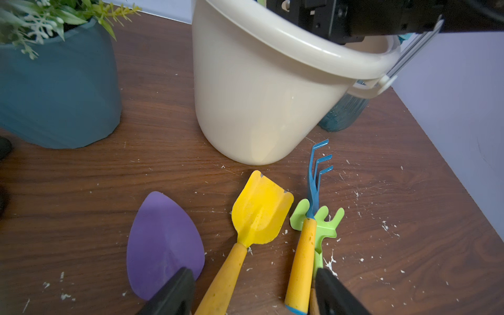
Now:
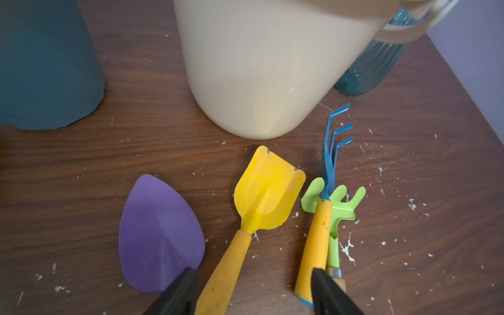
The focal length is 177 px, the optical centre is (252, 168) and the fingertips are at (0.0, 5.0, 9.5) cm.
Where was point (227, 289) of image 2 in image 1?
[226, 295]
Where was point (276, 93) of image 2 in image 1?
[271, 129]
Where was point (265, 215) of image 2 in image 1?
[259, 231]
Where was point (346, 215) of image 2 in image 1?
[329, 233]
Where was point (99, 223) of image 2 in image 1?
[107, 235]
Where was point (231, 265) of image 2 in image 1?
[229, 274]
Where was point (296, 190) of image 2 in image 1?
[285, 209]
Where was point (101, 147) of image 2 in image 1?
[114, 166]
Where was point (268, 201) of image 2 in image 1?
[261, 219]
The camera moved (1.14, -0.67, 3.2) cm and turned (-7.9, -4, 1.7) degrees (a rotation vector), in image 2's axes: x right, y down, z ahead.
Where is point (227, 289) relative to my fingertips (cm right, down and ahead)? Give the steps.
Same point in image 1: (226, 295)
Lens distortion: small
Corrected for the turn = (226, 295) rotated by (7.9, 4, -1.7) degrees = (243, 261)
Disparity in y = 261 - 289 = -28 px
Pixels from centre = 261 - 168 = 93 px
Depth = (focal length * move down - pixels from centre * move ahead) / disparity = (177 * (-0.67) - 93 * 3.2) / (-28) = (-118.59 - 297.6) / (-28) = -416.19 / (-28) = 14.9 cm
Right of the camera: about -2.0 cm
Down from the camera: about 9.4 cm
From the fingertips = (right, down, depth) - fingertips = (-2.0, 9.4, 14.9) - (0.0, 5.0, 9.5) = (-2.0, 4.4, 5.4) cm
If I closed now, would that point be between the fingertips? no
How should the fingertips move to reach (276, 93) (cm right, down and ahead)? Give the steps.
Same point in image 1: (271, 129)
Lens distortion: small
Corrected for the turn = (271, 129) rotated by (7.9, 4, -1.7) degrees = (283, 101)
Disparity in y = 101 - 93 = 8 px, too small to triangulate
Depth: about 15.1 cm
Right of the camera: about 2.1 cm
Down from the camera: about -6.1 cm
From the fingertips = (right, down, depth) - fingertips = (2.1, -6.1, 15.1) - (0.0, 5.0, 9.5) = (2.1, -11.1, 5.6) cm
If I closed now, would that point be between the fingertips? no
